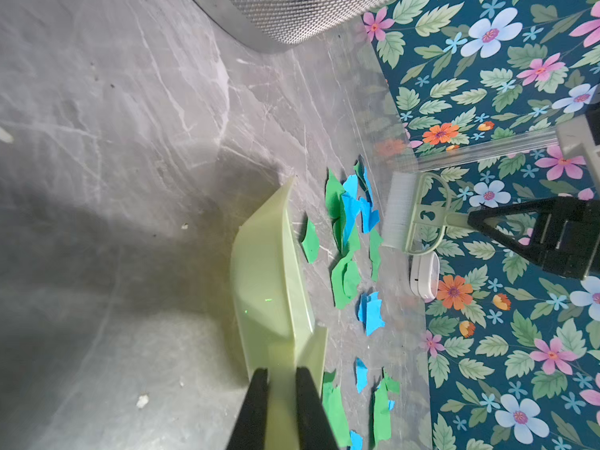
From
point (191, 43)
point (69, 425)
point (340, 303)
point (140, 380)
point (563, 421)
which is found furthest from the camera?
point (563, 421)

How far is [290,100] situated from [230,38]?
0.069 metres

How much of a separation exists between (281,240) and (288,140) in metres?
0.138

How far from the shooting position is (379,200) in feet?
1.439

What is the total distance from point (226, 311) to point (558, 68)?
77.2 cm

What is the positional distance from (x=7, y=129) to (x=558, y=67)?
0.819 m

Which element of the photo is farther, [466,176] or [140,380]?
[466,176]

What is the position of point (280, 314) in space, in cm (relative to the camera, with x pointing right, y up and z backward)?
(-0.8, -3.3, -10.4)

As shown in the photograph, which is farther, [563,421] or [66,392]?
[563,421]

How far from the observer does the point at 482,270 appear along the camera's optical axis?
0.733m

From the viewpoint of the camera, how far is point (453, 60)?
560mm

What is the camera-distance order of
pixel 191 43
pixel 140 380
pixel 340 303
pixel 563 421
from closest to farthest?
1. pixel 140 380
2. pixel 191 43
3. pixel 340 303
4. pixel 563 421

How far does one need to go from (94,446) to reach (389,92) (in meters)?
0.646

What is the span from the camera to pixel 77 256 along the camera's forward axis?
0.304 feet

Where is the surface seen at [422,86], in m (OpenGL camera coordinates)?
(0.269, 0.286, -0.617)

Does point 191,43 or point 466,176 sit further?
point 466,176

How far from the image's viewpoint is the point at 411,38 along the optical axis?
0.520 metres

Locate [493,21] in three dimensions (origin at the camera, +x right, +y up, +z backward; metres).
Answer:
(0.331, 0.328, -0.491)

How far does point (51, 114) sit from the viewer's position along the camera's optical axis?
0.090 meters

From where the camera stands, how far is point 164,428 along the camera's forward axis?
113mm

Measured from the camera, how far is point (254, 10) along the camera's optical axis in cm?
16.2

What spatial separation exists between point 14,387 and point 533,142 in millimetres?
986

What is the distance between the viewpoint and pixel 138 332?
10.7 cm
